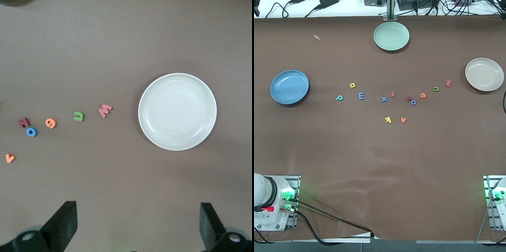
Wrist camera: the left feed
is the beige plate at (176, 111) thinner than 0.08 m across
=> no
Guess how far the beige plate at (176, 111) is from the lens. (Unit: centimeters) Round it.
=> roughly 55 cm
